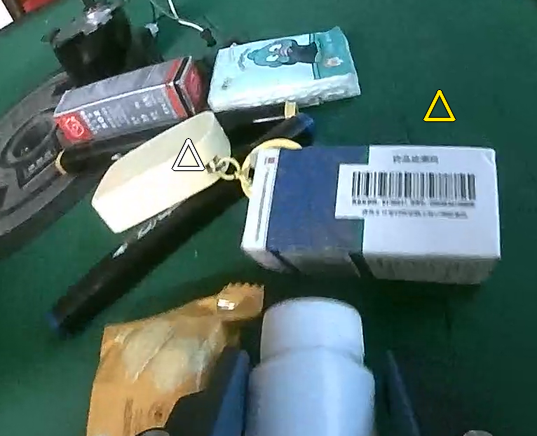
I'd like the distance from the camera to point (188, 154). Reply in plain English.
The camera is 17.0 cm from point (188, 154).
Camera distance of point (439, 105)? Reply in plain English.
Point (439, 105) sits about 19.6 cm away.
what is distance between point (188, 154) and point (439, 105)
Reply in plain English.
Close to 12.1 cm.
